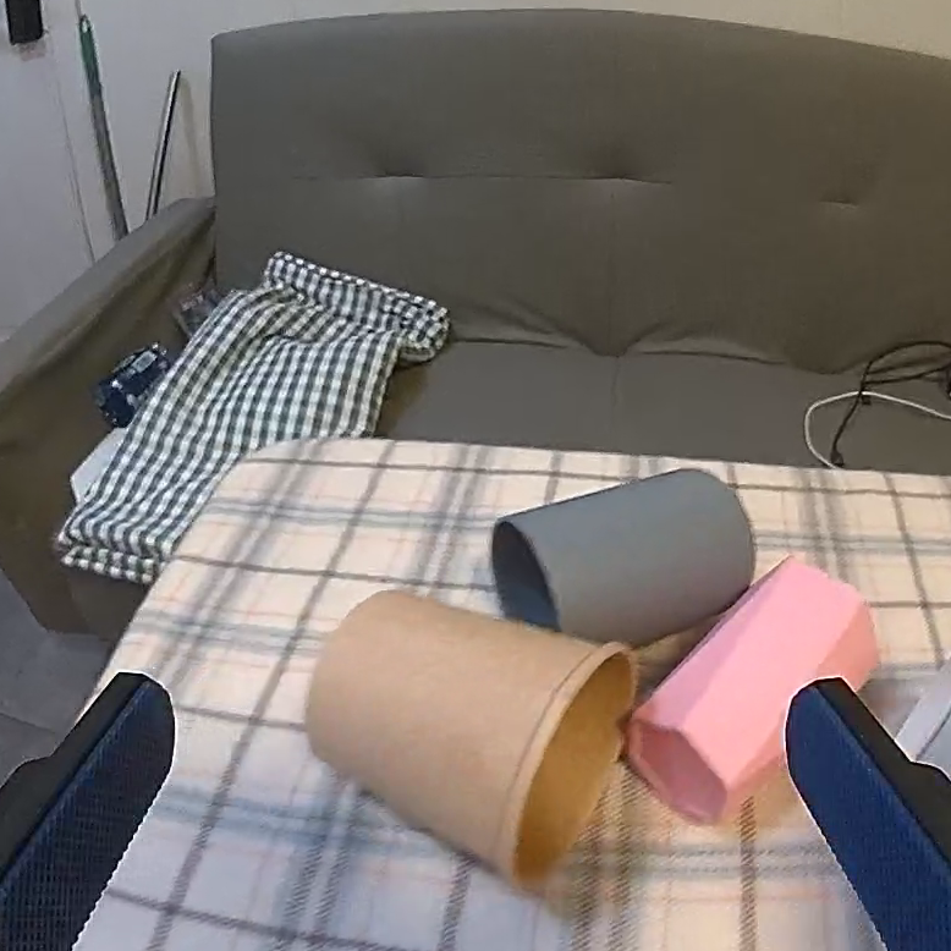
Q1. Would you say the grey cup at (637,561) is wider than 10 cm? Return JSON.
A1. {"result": false}

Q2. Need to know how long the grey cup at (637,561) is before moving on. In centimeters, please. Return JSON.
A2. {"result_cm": 11.3}

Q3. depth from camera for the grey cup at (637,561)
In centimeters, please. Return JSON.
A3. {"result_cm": 29.0}

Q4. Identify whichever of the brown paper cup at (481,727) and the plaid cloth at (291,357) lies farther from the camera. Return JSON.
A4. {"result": "plaid cloth"}

